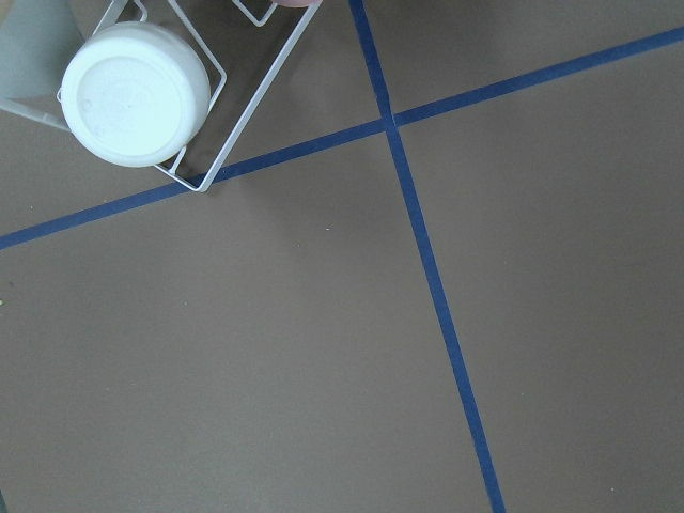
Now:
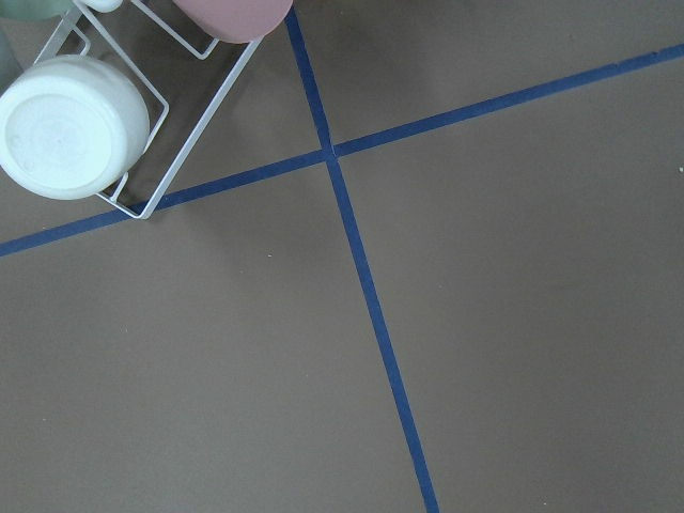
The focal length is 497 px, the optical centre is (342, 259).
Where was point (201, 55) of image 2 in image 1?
[259, 21]
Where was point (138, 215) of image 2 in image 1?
[196, 188]
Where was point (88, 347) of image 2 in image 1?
[148, 319]
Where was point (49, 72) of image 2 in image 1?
[118, 34]
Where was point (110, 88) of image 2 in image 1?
[177, 51]
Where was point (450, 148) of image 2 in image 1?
[518, 115]
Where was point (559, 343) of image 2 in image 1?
[631, 323]
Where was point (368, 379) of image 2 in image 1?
[427, 357]
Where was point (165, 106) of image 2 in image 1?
[222, 75]
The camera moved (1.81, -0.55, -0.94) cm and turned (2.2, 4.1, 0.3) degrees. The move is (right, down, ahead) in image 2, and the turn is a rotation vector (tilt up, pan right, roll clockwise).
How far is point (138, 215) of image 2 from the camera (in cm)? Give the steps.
Same point in image 1: (196, 188)
Lens distortion: small
Without the rotation = (196, 188) rotated by (-2.2, -4.1, -0.3) degrees = (157, 207)
Shift in x = 157 - 138 = 19 px
Pixels from centre = 157 - 342 = -185 px
Depth = (focal length × move right - pixels from centre × move ahead) / shift = (497 × 1.81 - (-185) × (-0.94)) / 19 = (899.57 - 173.9) / 19 = 725.67 / 19 = 38.2 cm
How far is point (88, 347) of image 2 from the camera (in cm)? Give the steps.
Same point in image 1: (148, 319)
Lens distortion: small
Without the rotation = (148, 319) rotated by (-2.2, -4.1, -0.3) degrees = (105, 342)
Shift in x = 105 - 88 = 17 px
Pixels from centre = 105 - 342 = -237 px
Depth = (focal length × move right - pixels from centre × move ahead) / shift = (497 × 1.81 - (-237) × (-0.94)) / 17 = (899.57 - 222.78) / 17 = 676.79 / 17 = 39.8 cm
